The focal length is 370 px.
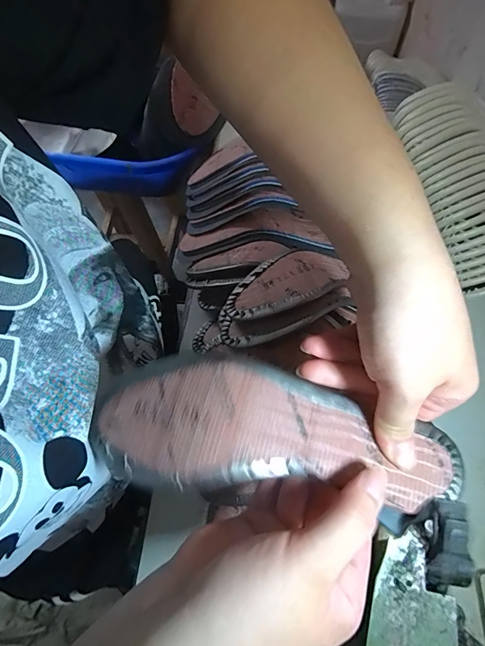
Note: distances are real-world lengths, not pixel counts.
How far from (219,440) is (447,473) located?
13.3cm

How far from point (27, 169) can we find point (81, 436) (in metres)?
0.161

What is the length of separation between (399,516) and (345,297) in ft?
0.647

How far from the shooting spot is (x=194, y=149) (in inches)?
21.81

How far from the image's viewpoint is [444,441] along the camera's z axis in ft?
0.717

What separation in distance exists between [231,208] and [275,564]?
393 millimetres

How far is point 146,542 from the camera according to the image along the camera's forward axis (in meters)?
0.375

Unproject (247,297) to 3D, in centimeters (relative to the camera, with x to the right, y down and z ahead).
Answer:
(0.5, -2.4, 35.4)

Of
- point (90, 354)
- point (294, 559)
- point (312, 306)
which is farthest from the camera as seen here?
point (312, 306)

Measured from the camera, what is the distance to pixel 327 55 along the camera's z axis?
0.185 m

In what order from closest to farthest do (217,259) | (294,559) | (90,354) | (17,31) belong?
(294,559), (17,31), (90,354), (217,259)

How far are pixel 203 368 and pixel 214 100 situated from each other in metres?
0.171

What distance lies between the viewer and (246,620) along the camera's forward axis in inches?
5.90

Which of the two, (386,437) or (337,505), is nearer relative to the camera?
(337,505)

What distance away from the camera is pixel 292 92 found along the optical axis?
0.595ft

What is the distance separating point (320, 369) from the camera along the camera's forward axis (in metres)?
0.222

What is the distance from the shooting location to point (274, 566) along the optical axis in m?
0.161

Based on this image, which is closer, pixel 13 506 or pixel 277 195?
pixel 13 506

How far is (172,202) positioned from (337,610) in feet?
3.532

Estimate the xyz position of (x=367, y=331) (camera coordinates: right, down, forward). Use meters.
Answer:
(0.063, 0.004, 0.185)

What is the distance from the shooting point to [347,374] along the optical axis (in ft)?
0.735

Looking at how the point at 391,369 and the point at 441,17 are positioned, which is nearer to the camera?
the point at 391,369

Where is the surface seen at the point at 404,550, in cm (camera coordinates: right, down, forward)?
(8.9, 12.6, 20.5)
